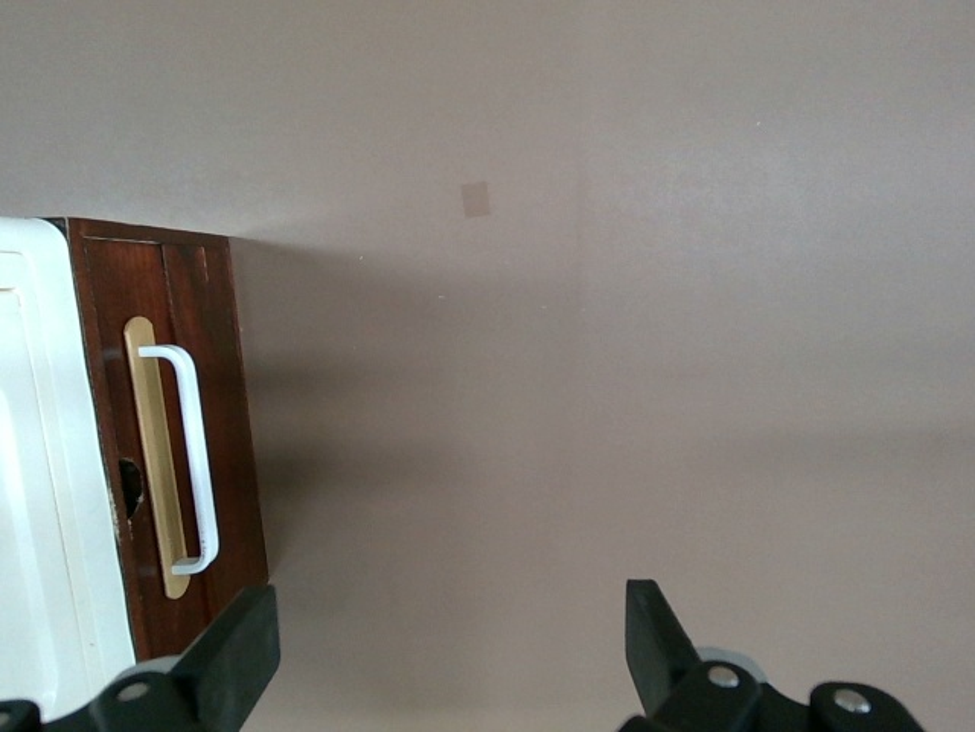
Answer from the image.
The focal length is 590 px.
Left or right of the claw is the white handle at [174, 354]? Left.
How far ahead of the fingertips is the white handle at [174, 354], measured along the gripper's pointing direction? 0.248 m.
